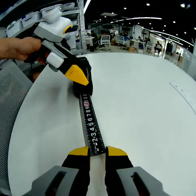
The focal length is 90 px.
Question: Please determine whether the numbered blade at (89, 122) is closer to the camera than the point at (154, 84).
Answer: Yes

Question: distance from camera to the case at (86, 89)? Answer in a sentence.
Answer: That's 19.6 cm.

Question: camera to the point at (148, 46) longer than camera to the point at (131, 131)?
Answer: Yes

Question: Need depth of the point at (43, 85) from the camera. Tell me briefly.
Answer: Estimated at 27.1 cm.

